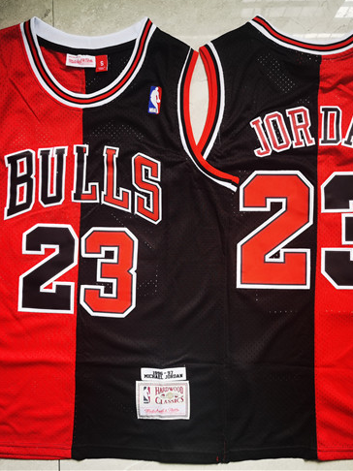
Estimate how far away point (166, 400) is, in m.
0.91
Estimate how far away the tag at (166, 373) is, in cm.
90.8
